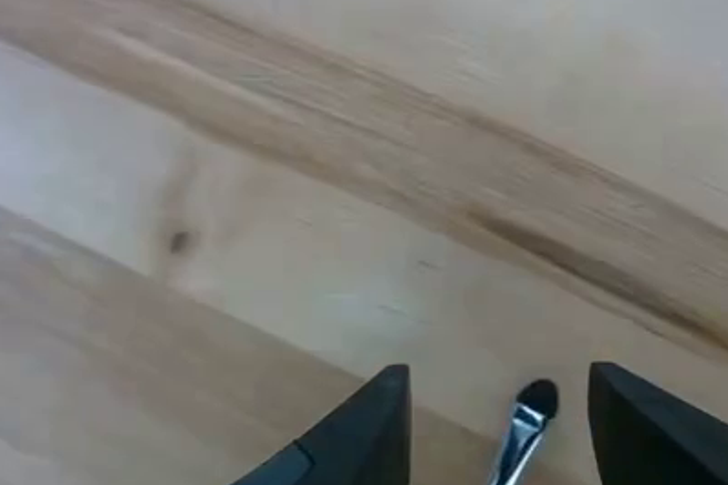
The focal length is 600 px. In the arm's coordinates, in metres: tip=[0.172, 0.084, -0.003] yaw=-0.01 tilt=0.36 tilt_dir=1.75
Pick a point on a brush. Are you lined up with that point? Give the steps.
Brush: pixel (537, 400)
Where the gripper would land: (510, 383)
Offset right in the image ≈ 0.005 m
Offset up in the image ≈ -0.003 m
Image right, in the arm's axes = (cos(yaw), sin(yaw)) = (cos(-0.01), sin(-0.01)) = (1.000, -0.010)
Image up, in the arm's axes = (-sin(yaw), cos(yaw)) = (0.010, 1.000)
Move = offset right × image right + offset up × image up = 0.005 × (1.000, -0.010) + (-0.003) × (0.010, 1.000) = (0.005, -0.003) m
New position = tip + move = (0.172, 0.084) + (0.005, -0.003) = (0.177, 0.081) m
Distance to move = √(0.005² + (-0.003)²) = 0.006 m
Lined up (within 0.02 m)? 0.006 < 0.02, so yes
